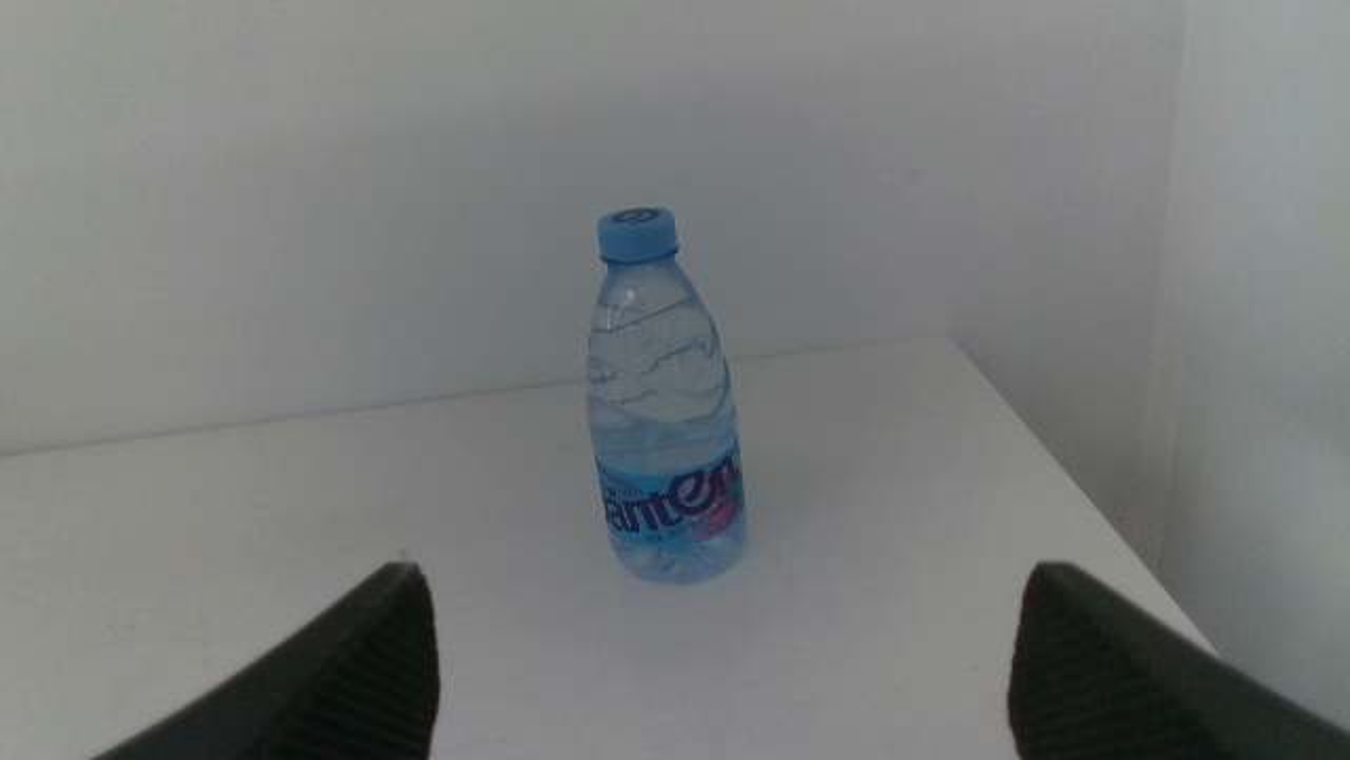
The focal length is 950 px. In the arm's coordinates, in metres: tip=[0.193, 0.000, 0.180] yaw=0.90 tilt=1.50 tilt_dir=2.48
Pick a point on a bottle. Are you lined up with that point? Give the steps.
Bottle: at (663, 408)
Where the gripper would land if lowered straight down: below the picture
Error right in the picture ≈ -0.021 m
Error up in the picture ≈ 0.261 m
Picture right, in the arm's axes = (cos(yaw), sin(yaw)) = (cos(0.90), sin(0.90)) = (0.622, 0.783)
Picture up, in the arm's axes = (-sin(yaw), cos(yaw)) = (-0.783, 0.622)
Move = error right × picture right + error up × picture up = -0.021 × (0.622, 0.783) + 0.261 × (-0.783, 0.622) = (-0.217, 0.146) m
Goal = tip + move = (0.193, 0.000) + (-0.217, 0.146) = (-0.024, 0.146) m
Distance to move = √((-0.217)² + 0.146²) = 0.262 m
Lined up (within 0.02 m)? 0.262 ≥ 0.02, so no
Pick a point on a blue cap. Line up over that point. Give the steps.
Blue cap: at (640, 241)
Where the gripper would land if lowered straight down: below the picture
Error right in the picture ≈ -0.024 m
Error up in the picture ≈ 0.270 m
Picture right, in the arm's axes = (cos(yaw), sin(yaw)) = (cos(0.90), sin(0.90)) = (0.622, 0.783)
Picture up, in the arm's axes = (-sin(yaw), cos(yaw)) = (-0.783, 0.622)
Move = error right × picture right + error up × picture up = -0.024 × (0.622, 0.783) + 0.270 × (-0.783, 0.622) = (-0.226, 0.149) m
Goal = tip + move = (0.193, 0.000) + (-0.226, 0.149) = (-0.033, 0.149) m
Distance to move = √((-0.226)² + 0.149²) = 0.271 m
Already lined up (within 0.02 m)? 0.271 ≥ 0.02, so no
